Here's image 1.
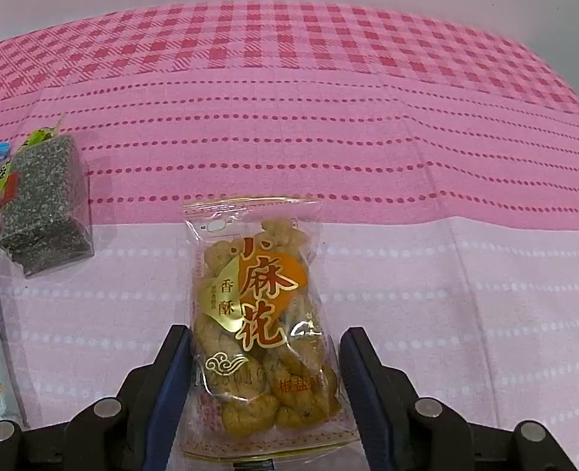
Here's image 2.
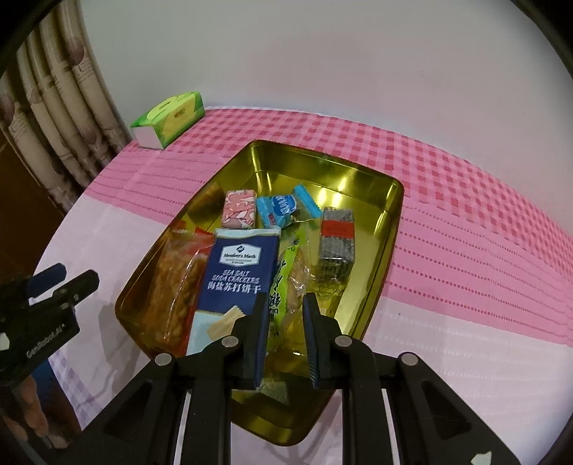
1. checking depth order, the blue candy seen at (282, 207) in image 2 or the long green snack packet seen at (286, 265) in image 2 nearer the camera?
the long green snack packet
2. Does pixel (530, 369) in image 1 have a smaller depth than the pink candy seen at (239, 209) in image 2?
yes
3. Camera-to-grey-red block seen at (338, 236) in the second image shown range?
approximately 17 centimeters
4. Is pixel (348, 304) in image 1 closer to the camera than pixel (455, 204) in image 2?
yes
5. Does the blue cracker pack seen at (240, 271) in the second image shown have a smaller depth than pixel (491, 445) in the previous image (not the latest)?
no
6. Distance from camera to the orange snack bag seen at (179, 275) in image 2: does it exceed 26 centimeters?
no
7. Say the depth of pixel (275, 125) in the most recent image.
approximately 34 centimeters
